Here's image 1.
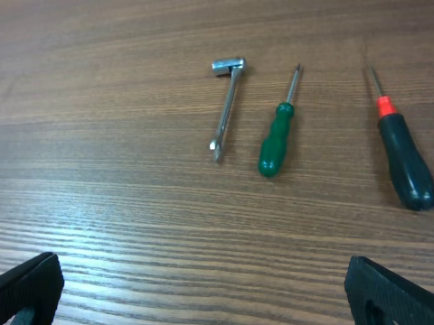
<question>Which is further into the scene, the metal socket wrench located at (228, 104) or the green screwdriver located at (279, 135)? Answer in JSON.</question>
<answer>{"value": "metal socket wrench"}</answer>
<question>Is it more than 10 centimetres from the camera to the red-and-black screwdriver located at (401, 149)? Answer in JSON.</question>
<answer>{"value": true}</answer>
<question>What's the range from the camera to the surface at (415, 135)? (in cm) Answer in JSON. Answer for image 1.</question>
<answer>{"value_cm": 23.1}</answer>
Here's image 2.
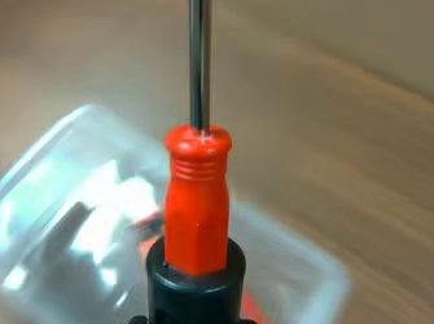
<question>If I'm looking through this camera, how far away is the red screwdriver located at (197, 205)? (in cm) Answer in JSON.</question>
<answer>{"value_cm": 7.3}</answer>
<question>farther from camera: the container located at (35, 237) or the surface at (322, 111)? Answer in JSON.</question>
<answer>{"value": "surface at (322, 111)"}</answer>
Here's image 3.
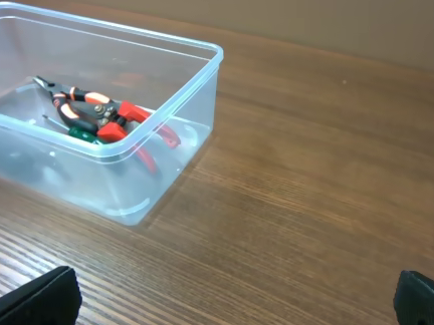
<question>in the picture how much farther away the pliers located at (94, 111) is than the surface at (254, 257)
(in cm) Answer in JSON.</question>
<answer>{"value_cm": 12.1}</answer>
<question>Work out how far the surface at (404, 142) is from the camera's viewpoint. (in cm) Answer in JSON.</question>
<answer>{"value_cm": 37.9}</answer>
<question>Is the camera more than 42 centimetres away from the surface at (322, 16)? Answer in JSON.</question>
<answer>{"value": true}</answer>
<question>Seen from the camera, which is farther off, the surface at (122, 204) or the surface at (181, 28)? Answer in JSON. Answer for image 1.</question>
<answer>{"value": "surface at (181, 28)"}</answer>
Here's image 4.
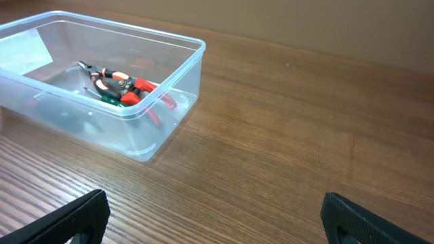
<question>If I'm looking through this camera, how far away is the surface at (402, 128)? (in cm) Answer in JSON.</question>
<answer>{"value_cm": 35.5}</answer>
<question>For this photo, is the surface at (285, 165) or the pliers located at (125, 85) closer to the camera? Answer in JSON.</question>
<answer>{"value": "surface at (285, 165)"}</answer>
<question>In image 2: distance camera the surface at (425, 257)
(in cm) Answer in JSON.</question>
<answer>{"value_cm": 44.7}</answer>
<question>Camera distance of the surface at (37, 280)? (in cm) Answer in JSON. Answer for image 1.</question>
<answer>{"value_cm": 7.9}</answer>
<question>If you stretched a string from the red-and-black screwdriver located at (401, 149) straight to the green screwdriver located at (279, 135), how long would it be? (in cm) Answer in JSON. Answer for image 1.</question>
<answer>{"value_cm": 8.4}</answer>
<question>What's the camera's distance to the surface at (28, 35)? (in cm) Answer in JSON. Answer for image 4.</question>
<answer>{"value_cm": 37.0}</answer>
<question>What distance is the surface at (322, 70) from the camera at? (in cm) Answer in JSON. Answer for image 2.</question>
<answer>{"value_cm": 56.4}</answer>
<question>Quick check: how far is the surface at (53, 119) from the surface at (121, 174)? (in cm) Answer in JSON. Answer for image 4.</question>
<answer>{"value_cm": 13.4}</answer>
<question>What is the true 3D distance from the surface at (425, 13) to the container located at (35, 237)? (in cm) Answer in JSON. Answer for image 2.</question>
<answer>{"value_cm": 49.9}</answer>
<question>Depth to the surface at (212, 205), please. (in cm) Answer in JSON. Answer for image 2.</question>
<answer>{"value_cm": 7.3}</answer>
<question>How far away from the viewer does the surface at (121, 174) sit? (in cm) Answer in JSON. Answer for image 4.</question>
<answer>{"value_cm": 27.1}</answer>
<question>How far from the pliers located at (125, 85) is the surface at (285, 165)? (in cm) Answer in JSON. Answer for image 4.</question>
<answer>{"value_cm": 28.7}</answer>
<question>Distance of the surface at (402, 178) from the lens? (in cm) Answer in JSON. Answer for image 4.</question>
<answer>{"value_cm": 28.5}</answer>
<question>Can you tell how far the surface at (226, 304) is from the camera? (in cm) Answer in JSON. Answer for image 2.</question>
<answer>{"value_cm": 7.4}</answer>
